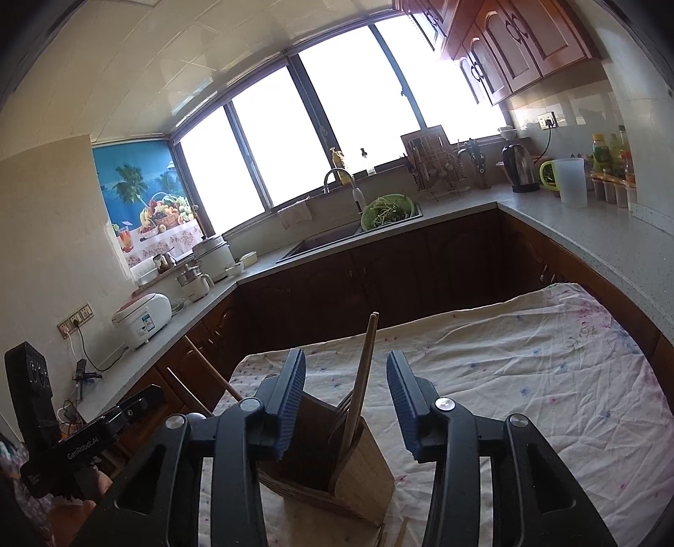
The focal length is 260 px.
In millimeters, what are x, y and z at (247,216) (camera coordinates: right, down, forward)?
(-812, -617, 2059)

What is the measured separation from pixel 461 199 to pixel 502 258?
14.14 inches

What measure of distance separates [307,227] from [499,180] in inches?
51.05

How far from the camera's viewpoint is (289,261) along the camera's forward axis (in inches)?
51.88

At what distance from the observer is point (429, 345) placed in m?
0.43

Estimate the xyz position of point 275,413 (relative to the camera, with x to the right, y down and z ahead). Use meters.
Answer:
(-0.022, 0.041, 0.077)

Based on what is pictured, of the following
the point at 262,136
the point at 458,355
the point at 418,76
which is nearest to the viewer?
the point at 458,355

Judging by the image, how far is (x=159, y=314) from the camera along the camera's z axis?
1107 mm

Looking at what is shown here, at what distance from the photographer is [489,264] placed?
1068 mm

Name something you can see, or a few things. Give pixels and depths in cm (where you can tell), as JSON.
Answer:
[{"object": "holder", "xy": [358, 471], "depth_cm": 16.7}, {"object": "fork", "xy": [343, 406]}, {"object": "chopstick", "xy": [365, 370], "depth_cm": 16.9}]

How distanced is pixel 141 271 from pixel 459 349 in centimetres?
182.0

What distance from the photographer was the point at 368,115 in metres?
1.51

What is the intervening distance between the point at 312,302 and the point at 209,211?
1526mm

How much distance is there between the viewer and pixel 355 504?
160 mm

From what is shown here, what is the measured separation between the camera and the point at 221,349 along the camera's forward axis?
121.3 centimetres

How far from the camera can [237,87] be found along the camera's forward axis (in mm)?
1508

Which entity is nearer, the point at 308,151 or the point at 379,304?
the point at 379,304

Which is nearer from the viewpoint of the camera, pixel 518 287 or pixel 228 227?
pixel 518 287
